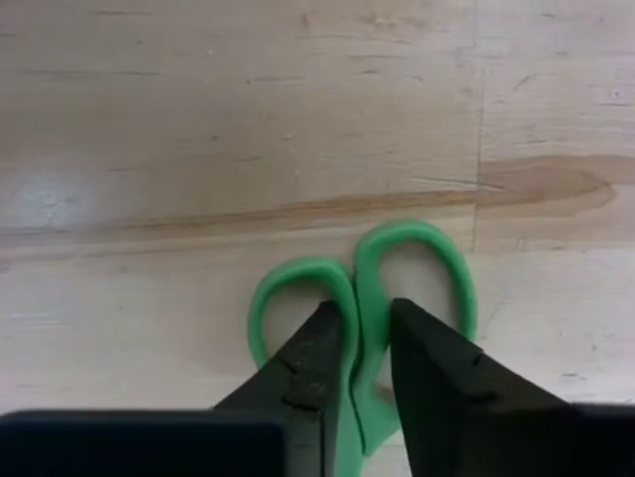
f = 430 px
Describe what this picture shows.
A black gripper is at the green handles of a pair of scissors on a light wooden surface.
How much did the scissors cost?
Can't tell from the photo
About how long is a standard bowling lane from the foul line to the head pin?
About 60 feet (18 metres)
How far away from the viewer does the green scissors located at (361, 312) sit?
10.6 cm
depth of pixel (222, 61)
9.2 cm
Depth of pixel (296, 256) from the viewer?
10.6 cm
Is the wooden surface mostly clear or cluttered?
Mostly clear
